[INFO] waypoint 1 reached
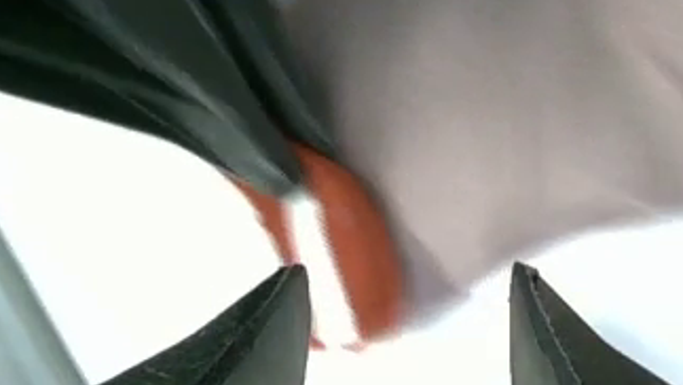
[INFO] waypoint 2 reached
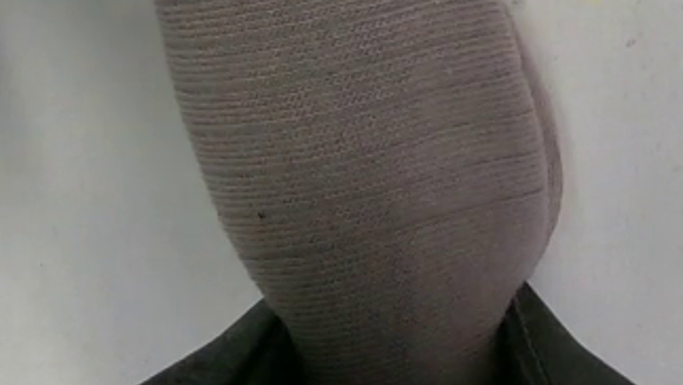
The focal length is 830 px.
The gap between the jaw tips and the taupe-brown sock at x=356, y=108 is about 5 centimetres.
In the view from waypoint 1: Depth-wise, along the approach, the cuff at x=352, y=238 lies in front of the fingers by 3 centimetres.
